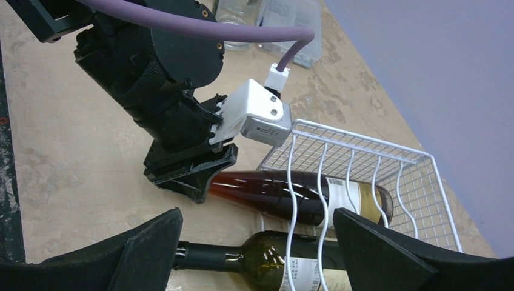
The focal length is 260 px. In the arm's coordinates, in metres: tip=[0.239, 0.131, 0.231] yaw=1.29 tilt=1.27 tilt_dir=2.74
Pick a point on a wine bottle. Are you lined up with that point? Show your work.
Wine bottle: pixel (254, 260)
Going straight down, the gripper lands at: (204, 255)
Gap right in the picture ≈ 0.053 m
Gap up in the picture ≈ -0.004 m
Picture right, in the arm's axes = (cos(yaw), sin(yaw)) = (cos(1.29), sin(1.29)) = (0.277, 0.961)
Picture up, in the arm's axes = (-sin(yaw), cos(yaw)) = (-0.961, 0.277)
Move = gap right · picture right + gap up · picture up = 0.053 · (0.277, 0.961) + (-0.004) · (-0.961, 0.277) = (0.019, 0.050) m
New position = tip + move = (0.239, 0.131) + (0.019, 0.050) = (0.258, 0.181) m
Distance to move = √(0.019² + 0.050²) = 0.053 m
Lined up (within 0.02 m)? 0.053 ≥ 0.02, so no
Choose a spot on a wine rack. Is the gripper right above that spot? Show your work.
Wine rack: pixel (345, 145)
Going straight down, the gripper lands at: (204, 255)
Gap right in the picture ≈ 0.150 m
Gap up in the picture ≈ 0.122 m
Picture right, in the arm's axes = (cos(yaw), sin(yaw)) = (cos(1.29), sin(1.29)) = (0.277, 0.961)
Picture up, in the arm's axes = (-sin(yaw), cos(yaw)) = (-0.961, 0.277)
Move = gap right · picture right + gap up · picture up = 0.150 · (0.277, 0.961) + 0.122 · (-0.961, 0.277) = (-0.076, 0.178) m
New position = tip + move = (0.239, 0.131) + (-0.076, 0.178) = (0.163, 0.309) m
Distance to move = √((-0.076)² + 0.178²) = 0.194 m
Lined up (within 0.02 m)? 0.194 ≥ 0.02, so no
